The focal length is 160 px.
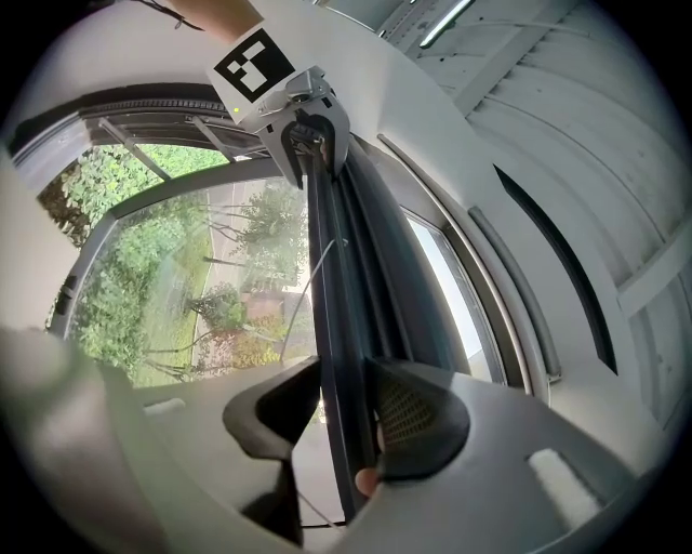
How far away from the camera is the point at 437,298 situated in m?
0.112

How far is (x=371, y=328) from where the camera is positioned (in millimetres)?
117

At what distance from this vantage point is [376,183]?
0.162 meters

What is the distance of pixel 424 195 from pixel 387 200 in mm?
505

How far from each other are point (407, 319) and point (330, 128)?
0.221 metres

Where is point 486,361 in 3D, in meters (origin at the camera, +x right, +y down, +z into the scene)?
(0.529, 0.317, 0.460)

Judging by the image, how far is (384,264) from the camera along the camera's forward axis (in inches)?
5.33

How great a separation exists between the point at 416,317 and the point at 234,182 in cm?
44.4

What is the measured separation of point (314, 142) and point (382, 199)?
0.995 feet

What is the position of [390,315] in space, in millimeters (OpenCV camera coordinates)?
(35, 29, 120)

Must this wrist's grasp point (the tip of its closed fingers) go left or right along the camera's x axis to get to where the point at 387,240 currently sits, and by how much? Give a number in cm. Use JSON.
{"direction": "right", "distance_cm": 4.6}

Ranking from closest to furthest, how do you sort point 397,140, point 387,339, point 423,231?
1. point 387,339
2. point 397,140
3. point 423,231

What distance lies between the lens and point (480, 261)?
5.97 inches

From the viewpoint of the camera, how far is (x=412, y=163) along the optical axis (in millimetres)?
259

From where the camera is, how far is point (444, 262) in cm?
64.7

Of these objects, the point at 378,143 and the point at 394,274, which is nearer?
the point at 394,274

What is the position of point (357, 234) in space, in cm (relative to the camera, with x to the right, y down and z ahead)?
(1.2, -3.8, 14.5)

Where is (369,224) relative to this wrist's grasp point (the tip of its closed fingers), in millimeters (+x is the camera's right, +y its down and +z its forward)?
(31, -101, 41)

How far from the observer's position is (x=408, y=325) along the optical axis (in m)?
0.112

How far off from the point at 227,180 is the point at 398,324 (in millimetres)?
462

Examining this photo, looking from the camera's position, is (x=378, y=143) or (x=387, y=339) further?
(x=378, y=143)

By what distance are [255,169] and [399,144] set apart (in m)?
0.383

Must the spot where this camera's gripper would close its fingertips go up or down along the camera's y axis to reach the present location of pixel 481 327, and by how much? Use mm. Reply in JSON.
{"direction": "down", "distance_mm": 141}

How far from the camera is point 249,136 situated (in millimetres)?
282

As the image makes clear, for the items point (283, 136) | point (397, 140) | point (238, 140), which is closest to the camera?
point (283, 136)

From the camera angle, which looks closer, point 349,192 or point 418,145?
point 349,192

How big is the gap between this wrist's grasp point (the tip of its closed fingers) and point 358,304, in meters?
0.040
